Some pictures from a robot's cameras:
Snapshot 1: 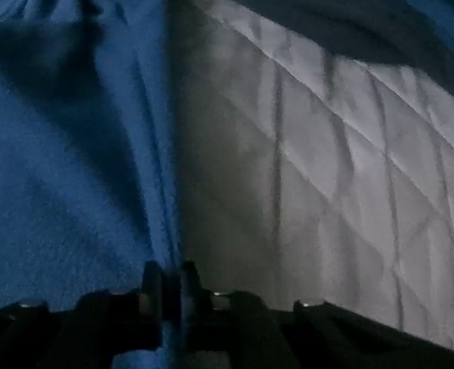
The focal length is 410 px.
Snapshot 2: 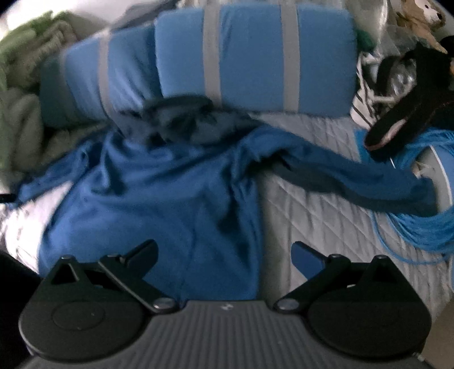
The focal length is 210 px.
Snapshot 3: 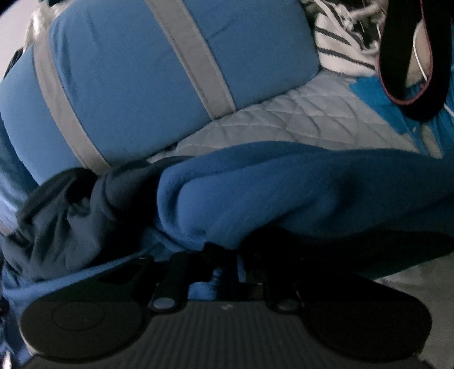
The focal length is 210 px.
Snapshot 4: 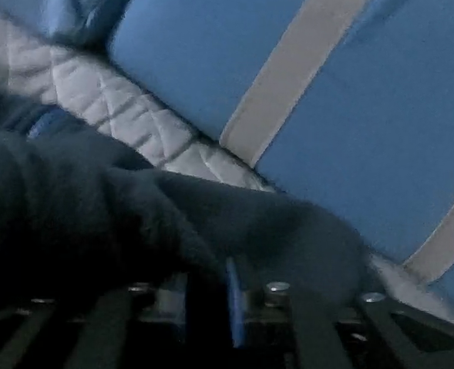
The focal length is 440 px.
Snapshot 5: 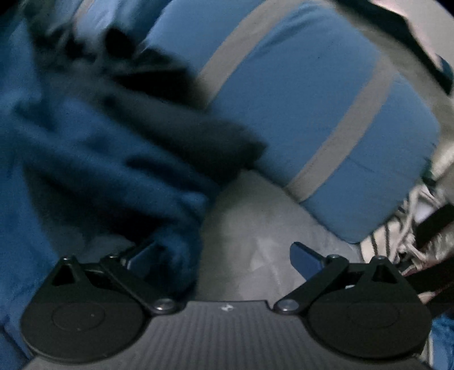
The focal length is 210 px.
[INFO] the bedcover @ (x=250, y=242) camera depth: 252 mm
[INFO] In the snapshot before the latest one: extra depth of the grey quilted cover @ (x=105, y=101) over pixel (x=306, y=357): 337 mm
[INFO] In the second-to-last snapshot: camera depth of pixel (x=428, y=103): 359 mm
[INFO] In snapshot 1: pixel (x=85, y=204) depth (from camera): 158 mm
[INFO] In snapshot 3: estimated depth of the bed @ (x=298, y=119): 243 mm
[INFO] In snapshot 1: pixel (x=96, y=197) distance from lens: 159 mm
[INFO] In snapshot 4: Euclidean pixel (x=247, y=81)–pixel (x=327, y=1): 105 mm
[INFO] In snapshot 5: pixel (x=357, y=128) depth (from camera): 279 mm
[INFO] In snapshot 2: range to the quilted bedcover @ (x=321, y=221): 362 mm
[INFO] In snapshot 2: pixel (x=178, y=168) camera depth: 460 mm
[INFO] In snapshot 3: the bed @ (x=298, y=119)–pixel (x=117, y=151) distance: 264 mm
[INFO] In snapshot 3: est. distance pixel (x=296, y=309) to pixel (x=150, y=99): 289 mm
